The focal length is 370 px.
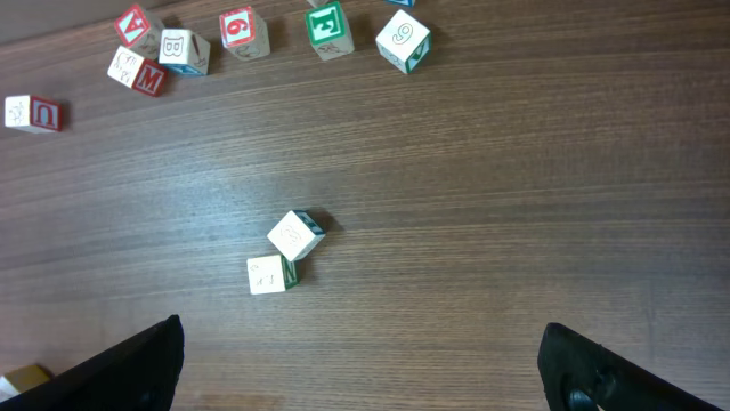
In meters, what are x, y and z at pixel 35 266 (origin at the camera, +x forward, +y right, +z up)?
(0.381, -0.339, -0.065)

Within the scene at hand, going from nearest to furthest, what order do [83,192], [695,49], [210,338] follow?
[695,49], [210,338], [83,192]

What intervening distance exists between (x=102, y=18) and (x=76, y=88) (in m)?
0.07

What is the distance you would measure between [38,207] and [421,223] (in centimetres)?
39.5

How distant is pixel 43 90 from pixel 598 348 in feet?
1.69

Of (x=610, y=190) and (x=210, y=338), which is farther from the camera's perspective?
(x=210, y=338)

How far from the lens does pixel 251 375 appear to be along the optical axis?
0.33 m

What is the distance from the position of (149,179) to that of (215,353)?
176mm

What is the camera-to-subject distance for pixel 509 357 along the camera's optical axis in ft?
0.95

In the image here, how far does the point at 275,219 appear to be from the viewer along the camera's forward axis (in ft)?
1.08

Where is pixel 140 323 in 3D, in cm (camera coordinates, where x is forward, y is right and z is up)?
(35.5, -21.3, -11.5)

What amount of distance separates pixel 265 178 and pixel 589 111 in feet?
0.89

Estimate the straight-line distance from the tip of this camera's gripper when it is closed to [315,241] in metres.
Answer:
0.21

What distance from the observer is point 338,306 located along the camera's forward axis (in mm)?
317

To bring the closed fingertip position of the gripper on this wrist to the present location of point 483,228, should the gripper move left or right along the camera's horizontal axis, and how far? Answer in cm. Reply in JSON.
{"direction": "right", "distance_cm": 9.7}

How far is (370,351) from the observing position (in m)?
0.31

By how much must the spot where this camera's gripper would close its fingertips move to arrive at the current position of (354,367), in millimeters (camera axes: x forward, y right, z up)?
(218, -6, -103)

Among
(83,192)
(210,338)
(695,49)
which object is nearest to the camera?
(695,49)

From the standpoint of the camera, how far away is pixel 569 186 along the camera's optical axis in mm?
283

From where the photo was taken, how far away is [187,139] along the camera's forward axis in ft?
1.15

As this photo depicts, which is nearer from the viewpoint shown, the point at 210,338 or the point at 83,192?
the point at 210,338

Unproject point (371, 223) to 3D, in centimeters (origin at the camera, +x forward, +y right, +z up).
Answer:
(31.3, 0.8, -1.6)

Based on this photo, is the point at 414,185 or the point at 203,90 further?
the point at 203,90

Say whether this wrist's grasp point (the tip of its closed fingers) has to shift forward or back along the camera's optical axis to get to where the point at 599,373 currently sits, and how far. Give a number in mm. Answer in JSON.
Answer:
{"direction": "back", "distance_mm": 23}

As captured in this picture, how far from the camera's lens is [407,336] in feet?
1.00

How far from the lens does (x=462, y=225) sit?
298mm

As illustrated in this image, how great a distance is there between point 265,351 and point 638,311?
301 mm
